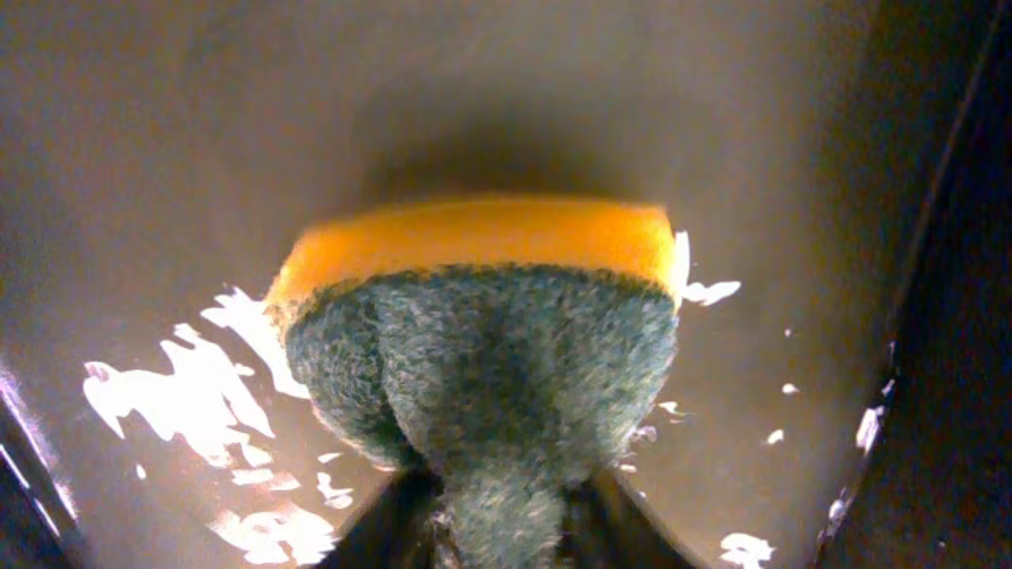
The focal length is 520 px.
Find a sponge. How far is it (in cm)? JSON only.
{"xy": [476, 315], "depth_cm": 6.4}
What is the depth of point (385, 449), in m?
0.07
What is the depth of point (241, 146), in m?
0.08
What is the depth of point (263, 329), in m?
0.10
